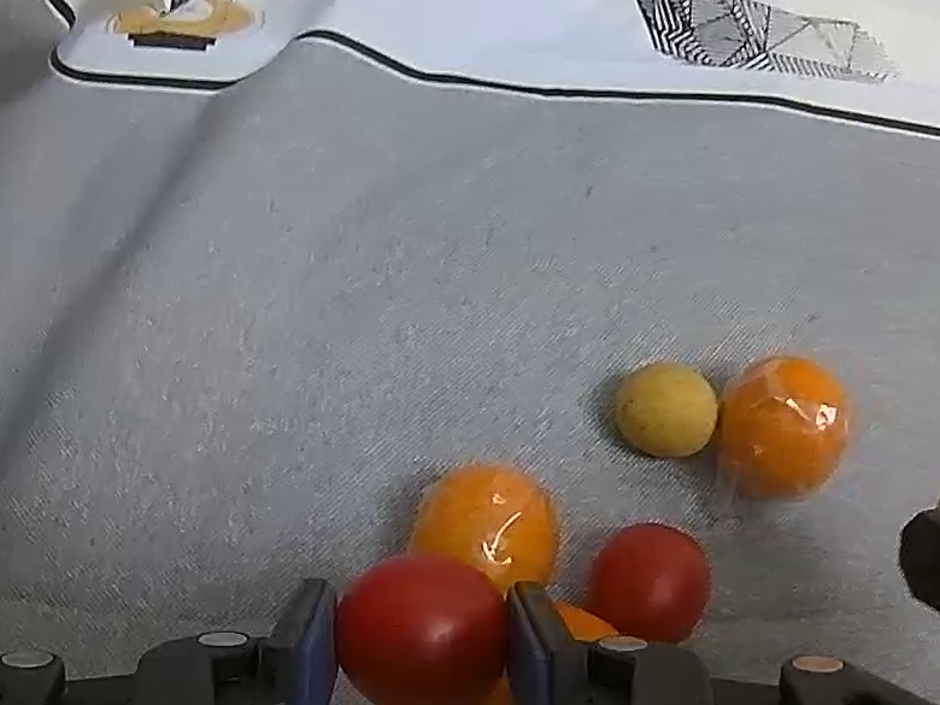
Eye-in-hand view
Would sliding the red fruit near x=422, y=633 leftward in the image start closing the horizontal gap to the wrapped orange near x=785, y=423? No
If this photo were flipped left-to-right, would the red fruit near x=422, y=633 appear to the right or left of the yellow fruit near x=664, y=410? Right
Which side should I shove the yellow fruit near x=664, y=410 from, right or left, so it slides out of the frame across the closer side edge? Left
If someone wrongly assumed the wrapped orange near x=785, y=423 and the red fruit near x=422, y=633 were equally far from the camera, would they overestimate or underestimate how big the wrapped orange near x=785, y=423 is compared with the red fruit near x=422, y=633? Underestimate
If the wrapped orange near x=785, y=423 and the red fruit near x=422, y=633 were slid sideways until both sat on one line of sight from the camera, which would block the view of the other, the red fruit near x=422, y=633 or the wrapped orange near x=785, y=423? The red fruit
